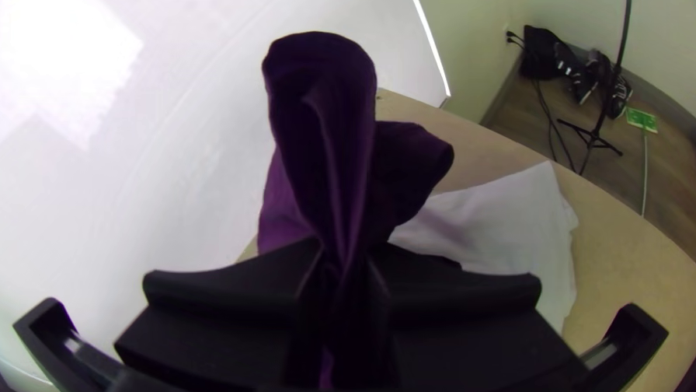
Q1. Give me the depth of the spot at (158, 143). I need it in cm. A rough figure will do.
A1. 35

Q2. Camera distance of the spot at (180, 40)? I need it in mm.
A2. 294

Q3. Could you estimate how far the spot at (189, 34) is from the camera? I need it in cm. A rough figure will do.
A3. 30

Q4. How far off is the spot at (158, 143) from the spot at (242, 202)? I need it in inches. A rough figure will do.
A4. 9

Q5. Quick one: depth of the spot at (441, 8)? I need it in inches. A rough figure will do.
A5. 23

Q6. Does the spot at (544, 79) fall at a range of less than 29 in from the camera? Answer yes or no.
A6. no

